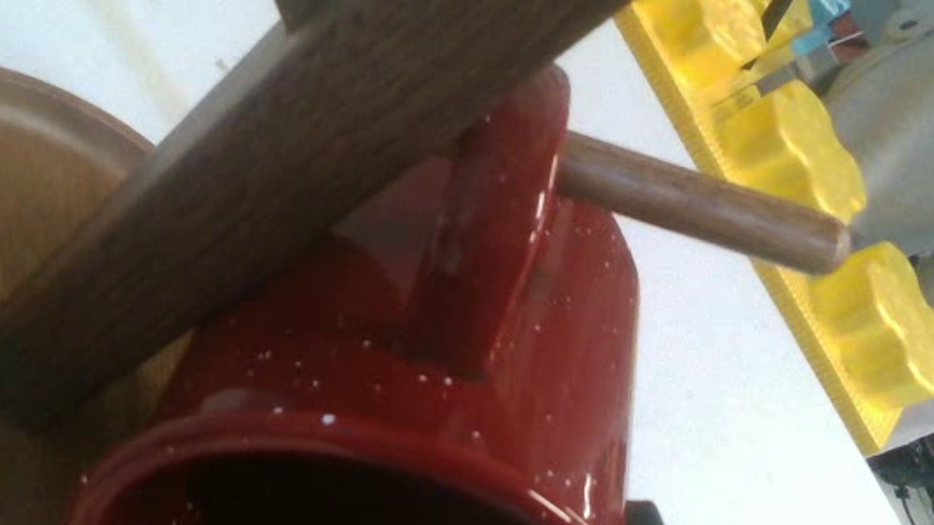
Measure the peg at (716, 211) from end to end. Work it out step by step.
Actual size ≈ 4.5 cm
Edges: (561, 162), (849, 254)
Size in pixels = √((849 − 561)² + (254 − 162)²) = 302 px
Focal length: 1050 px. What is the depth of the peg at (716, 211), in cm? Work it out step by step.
Depth = focal length × actual size ÷ size in pixels = 1050 × 4.5 ÷ 302 = 15.6 cm
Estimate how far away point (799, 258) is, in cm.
16.1
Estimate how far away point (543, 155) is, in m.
0.148
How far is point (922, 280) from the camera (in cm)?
97.5
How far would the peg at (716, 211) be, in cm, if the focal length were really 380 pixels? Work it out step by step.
Depth = focal length × actual size ÷ size in pixels = 380 × 4.5 ÷ 302 = 5.7 cm
